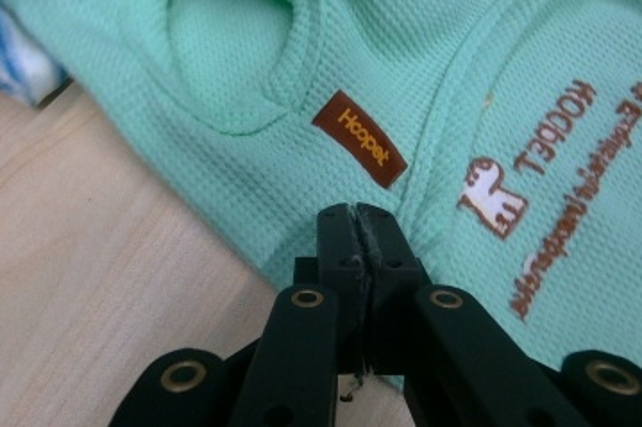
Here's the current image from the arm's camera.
**How wide is the brown tag, so I know how far to open the claw? Tell me briefly.**
1.3cm, roughly.

**Need the brown tag's length. Tell me briefly.**
Roughly 3.2cm at its longest.

**depth of the small mint-green garment
Tell me briefly.**
About 13.5cm.

